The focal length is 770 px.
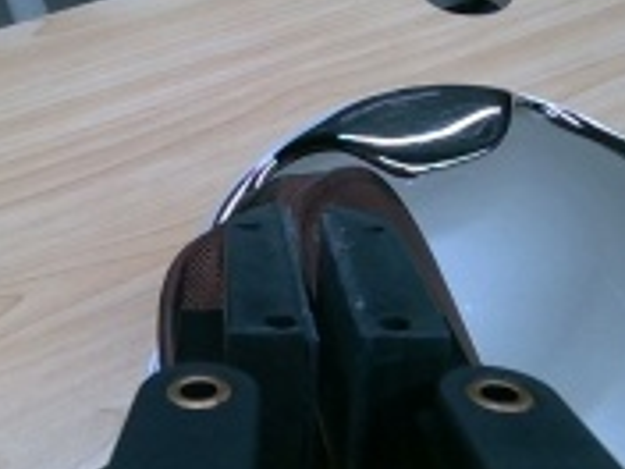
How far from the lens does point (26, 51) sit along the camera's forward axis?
14.95 inches

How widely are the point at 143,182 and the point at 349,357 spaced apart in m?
0.257

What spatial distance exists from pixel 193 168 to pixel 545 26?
204 mm

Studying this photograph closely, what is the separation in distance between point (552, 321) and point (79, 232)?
7.12 inches

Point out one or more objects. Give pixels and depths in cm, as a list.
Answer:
- bowl (573, 264): 22.1 cm

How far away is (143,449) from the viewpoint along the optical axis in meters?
0.063

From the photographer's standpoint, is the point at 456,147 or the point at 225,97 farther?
the point at 225,97

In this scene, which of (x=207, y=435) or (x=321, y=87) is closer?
(x=207, y=435)

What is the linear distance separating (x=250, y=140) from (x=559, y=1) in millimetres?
197

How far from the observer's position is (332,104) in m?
0.364

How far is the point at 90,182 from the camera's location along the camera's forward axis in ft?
1.058

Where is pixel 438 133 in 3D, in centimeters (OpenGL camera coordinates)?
(2.8, 2.3, -17.7)

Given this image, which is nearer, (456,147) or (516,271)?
(456,147)

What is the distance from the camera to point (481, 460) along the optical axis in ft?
0.212

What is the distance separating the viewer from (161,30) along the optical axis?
0.397 metres

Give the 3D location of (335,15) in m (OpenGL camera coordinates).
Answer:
(0.011, 0.116, -0.411)

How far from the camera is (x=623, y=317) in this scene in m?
0.213

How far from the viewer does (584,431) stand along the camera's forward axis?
6.8cm
